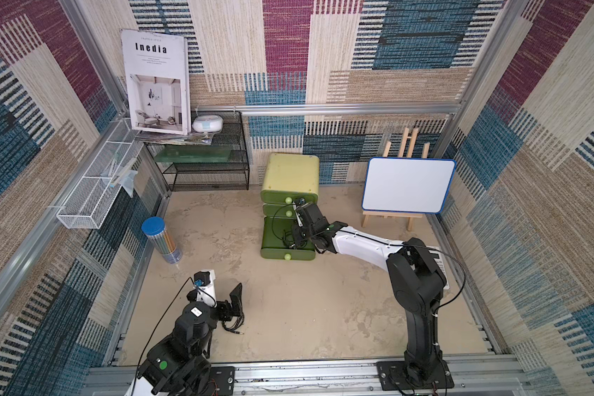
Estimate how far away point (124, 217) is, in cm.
95.8
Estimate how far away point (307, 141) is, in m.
1.095
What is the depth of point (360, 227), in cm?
108.5
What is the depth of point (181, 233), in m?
1.083
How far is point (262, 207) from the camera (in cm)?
98.8
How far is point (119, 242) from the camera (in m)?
0.928
